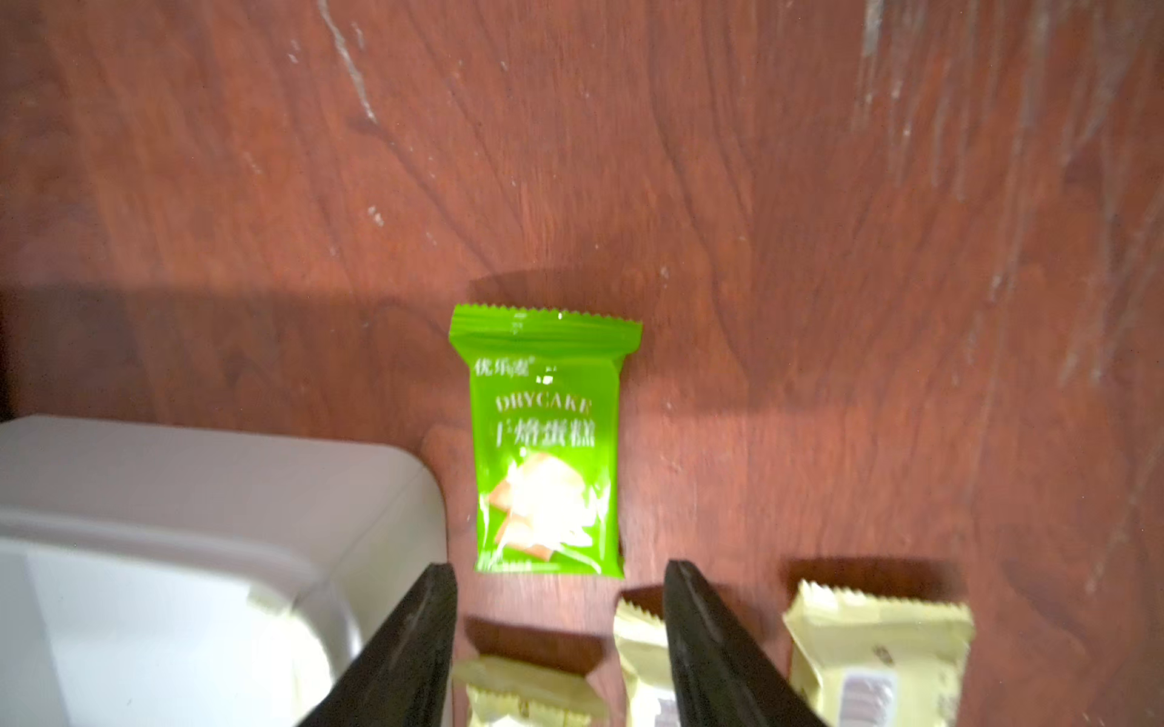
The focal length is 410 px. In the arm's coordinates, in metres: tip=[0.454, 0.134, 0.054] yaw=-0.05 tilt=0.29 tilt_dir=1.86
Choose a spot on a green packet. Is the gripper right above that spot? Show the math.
Green packet: at (545, 440)
Going straight down, the gripper lands at: (578, 521)
Error right in the image ≈ -0.010 m
Error up in the image ≈ 0.024 m
Image right, in the arm's axes = (cos(yaw), sin(yaw)) = (cos(-0.05), sin(-0.05)) = (0.999, -0.050)
Image up, in the arm's axes = (-sin(yaw), cos(yaw)) = (0.050, 0.999)
Move = error right × image right + error up × image up = -0.010 × (0.999, -0.050) + 0.024 × (0.050, 0.999) = (-0.009, 0.024) m
New position = tip + move = (0.454, 0.134) + (-0.009, 0.024) = (0.445, 0.158) m
Distance to move = √((-0.009)² + 0.024²) = 0.026 m
Lined up (within 0.02 m)? 0.026 ≥ 0.02, so no
